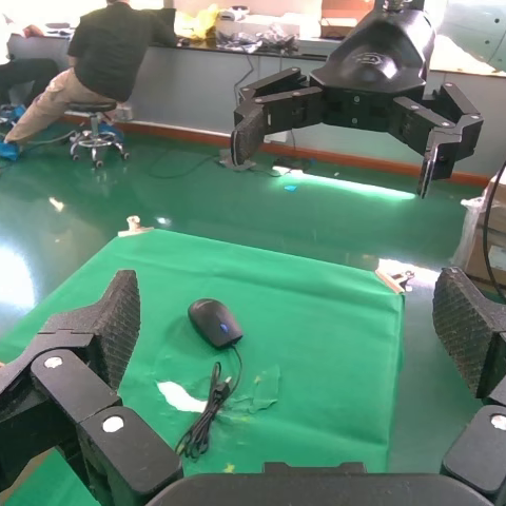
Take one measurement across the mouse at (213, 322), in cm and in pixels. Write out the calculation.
Physical span ≈ 6.1 cm
Edges: (200, 334), (229, 310)
Apparent span = √((229 − 200)² + (334 − 310)²) = 38 px
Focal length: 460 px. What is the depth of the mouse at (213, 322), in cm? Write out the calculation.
Depth = focal length × physical span ÷ apparent span = 460 × 6.1 ÷ 38 = 73.8 cm
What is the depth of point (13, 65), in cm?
373.8
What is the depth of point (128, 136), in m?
3.816
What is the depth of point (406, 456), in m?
1.456
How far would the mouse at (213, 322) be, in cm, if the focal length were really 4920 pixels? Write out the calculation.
Depth = focal length × physical span ÷ apparent span = 4920 × 6.1 ÷ 38 = 789.8 cm
